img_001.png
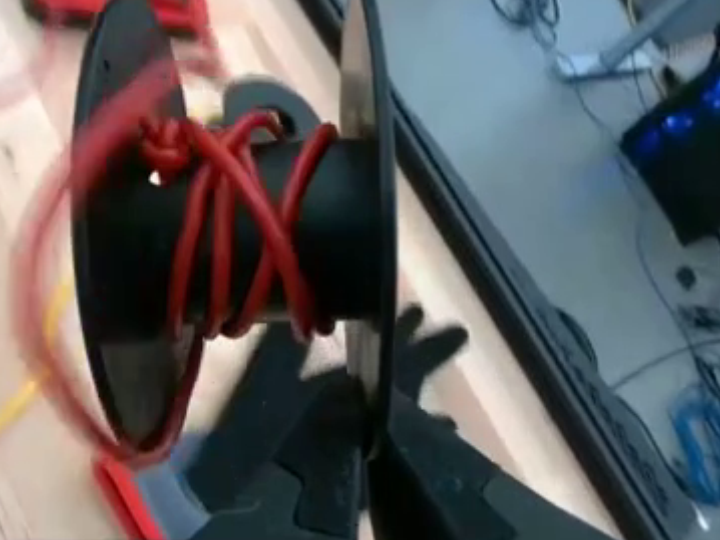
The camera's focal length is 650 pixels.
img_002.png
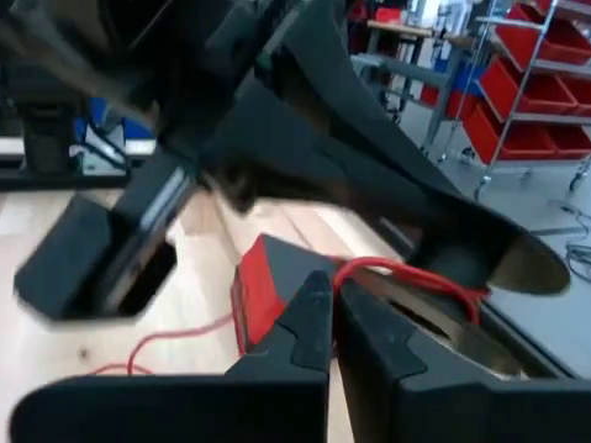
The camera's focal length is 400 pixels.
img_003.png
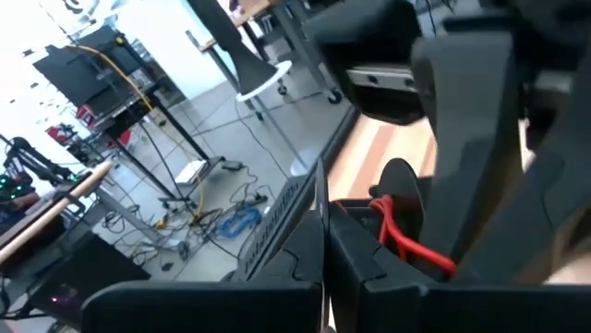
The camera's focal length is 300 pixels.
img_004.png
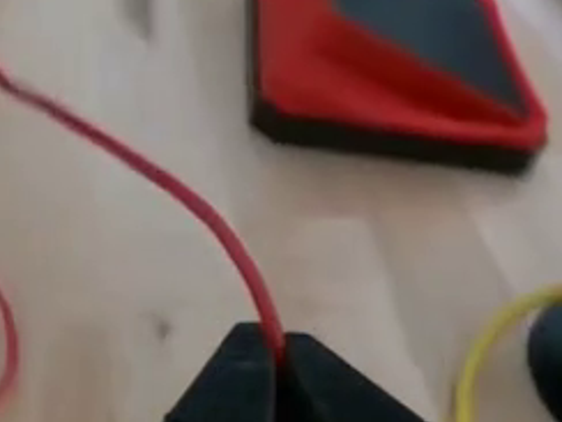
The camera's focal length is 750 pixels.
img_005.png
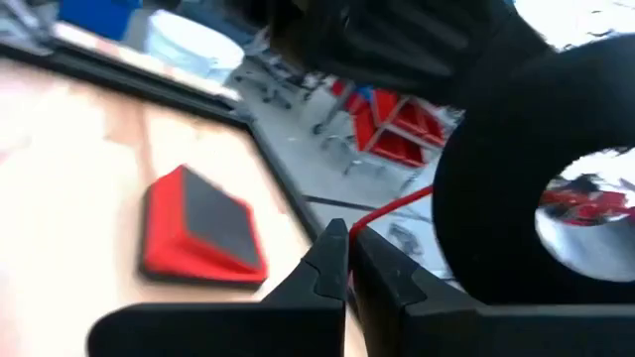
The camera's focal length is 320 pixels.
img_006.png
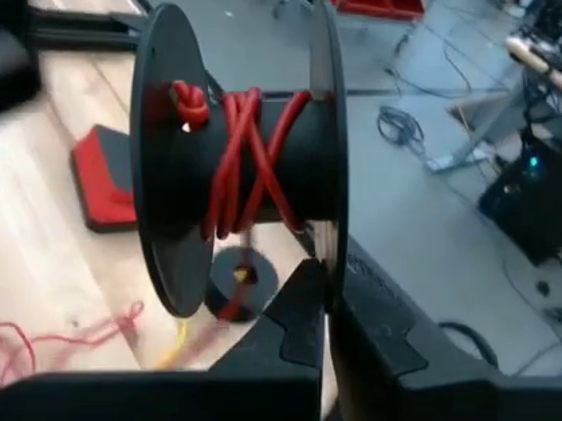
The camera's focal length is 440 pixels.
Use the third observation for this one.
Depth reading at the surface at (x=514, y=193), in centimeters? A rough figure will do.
7 cm
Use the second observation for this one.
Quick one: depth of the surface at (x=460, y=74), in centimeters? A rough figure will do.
307 cm
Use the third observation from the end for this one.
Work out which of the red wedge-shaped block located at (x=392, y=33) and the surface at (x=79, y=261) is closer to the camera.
The surface at (x=79, y=261)
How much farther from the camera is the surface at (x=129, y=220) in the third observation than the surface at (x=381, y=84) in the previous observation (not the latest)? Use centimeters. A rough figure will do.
216 cm
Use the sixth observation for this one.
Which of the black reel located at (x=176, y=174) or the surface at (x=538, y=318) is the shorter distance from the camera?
The black reel located at (x=176, y=174)
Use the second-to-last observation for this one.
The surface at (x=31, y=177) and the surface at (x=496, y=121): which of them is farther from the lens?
The surface at (x=31, y=177)
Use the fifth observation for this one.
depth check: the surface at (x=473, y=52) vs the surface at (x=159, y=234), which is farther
The surface at (x=159, y=234)
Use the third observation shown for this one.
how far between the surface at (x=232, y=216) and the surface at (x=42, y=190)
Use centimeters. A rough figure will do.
145 cm
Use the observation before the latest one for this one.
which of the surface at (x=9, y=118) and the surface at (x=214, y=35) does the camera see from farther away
The surface at (x=214, y=35)
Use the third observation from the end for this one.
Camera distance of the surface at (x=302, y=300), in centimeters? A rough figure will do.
23 cm
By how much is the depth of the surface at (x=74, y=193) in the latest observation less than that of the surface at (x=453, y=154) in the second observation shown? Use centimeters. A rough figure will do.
285 cm
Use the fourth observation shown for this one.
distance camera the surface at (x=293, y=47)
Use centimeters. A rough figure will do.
27 cm
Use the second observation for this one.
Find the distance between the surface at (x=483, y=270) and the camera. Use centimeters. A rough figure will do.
13 cm
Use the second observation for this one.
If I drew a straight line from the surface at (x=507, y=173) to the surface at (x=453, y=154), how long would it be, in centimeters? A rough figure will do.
57 cm
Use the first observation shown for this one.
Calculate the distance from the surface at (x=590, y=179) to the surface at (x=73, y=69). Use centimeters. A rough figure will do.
209 cm
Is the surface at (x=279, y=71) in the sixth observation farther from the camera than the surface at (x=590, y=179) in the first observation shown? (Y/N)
Y
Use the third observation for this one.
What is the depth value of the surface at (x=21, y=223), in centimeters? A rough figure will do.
178 cm
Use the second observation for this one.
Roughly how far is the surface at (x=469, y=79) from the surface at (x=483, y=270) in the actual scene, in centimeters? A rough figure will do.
327 cm
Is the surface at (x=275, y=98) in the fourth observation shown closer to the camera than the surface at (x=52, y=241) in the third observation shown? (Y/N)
Y
